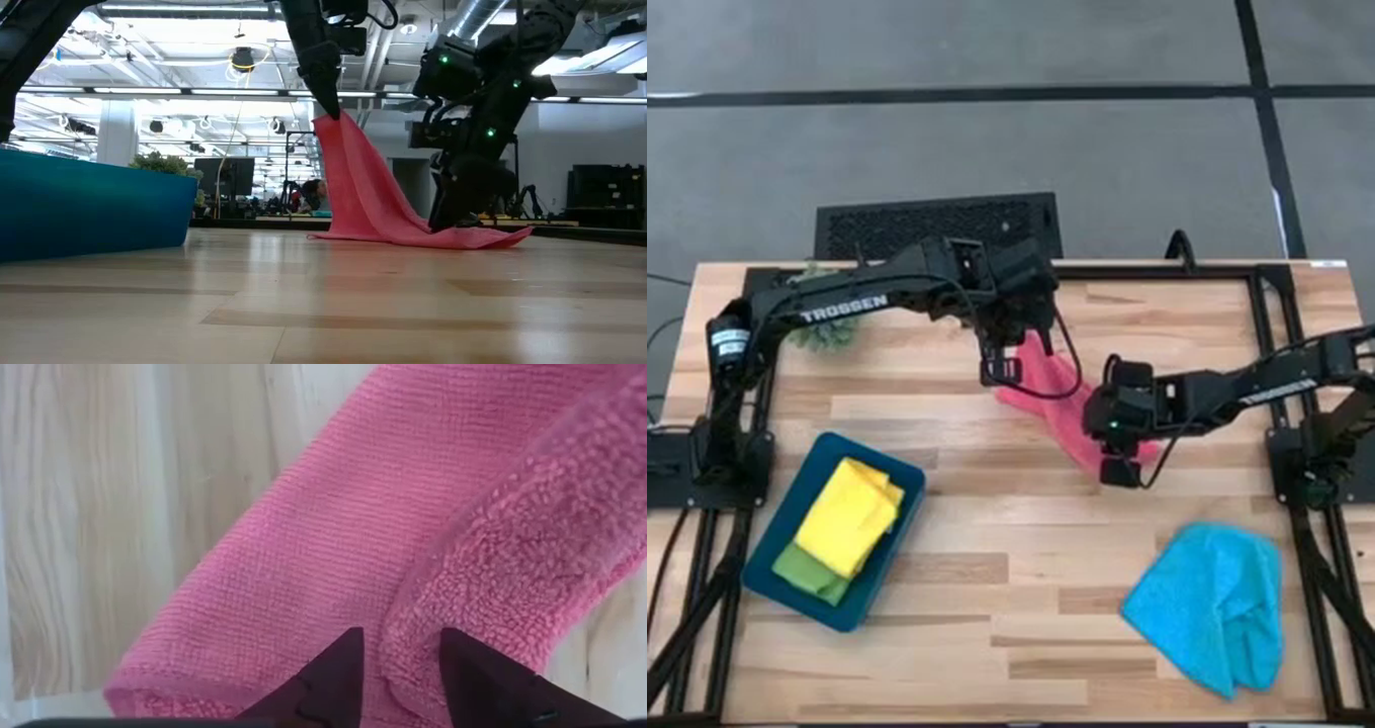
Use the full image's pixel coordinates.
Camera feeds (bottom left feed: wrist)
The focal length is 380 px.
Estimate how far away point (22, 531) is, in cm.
10.8
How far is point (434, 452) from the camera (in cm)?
11.6
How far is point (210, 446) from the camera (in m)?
0.121
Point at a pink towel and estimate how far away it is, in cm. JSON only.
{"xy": [398, 616], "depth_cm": 10.6}
